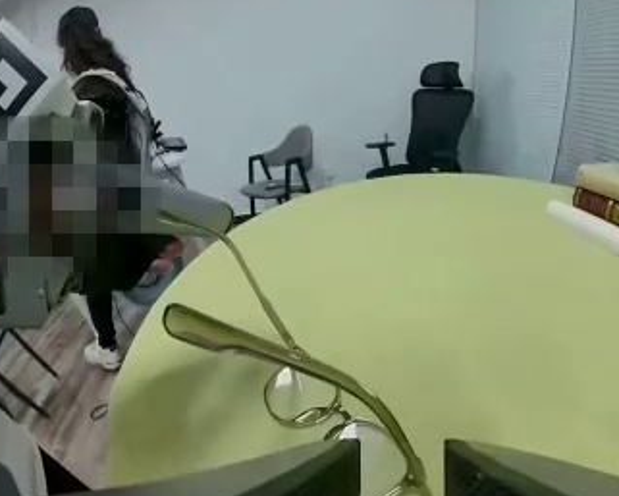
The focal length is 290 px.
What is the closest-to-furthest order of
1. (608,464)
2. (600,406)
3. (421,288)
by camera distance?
(608,464)
(600,406)
(421,288)

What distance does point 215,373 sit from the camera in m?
0.242

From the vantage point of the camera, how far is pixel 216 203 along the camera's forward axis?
0.197 m

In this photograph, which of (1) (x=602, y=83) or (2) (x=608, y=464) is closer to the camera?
(2) (x=608, y=464)

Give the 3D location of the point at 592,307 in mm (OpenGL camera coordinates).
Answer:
(287, -55, -202)

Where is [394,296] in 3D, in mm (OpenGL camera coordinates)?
(86, -49, -287)

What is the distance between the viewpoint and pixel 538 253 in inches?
12.27

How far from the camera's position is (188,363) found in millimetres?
259

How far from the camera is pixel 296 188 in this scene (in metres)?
2.021

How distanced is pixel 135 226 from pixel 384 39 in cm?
239.0

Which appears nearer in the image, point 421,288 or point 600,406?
point 600,406

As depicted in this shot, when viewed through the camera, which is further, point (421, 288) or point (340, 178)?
point (340, 178)

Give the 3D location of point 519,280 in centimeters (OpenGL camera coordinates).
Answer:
(23.3, -3.2, -26.8)

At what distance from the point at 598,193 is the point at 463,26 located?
2.068 metres

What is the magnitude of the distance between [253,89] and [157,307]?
7.667 ft

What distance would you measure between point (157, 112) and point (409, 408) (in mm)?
2945

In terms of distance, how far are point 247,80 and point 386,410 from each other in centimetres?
258.3

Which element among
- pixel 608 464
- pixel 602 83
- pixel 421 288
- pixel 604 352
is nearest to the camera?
pixel 608 464

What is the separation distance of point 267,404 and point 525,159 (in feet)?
5.289

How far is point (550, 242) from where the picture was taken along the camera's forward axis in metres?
0.333

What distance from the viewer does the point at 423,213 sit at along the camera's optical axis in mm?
485

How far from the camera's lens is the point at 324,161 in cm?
240.7

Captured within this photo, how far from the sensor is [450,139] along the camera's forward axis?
1795 millimetres
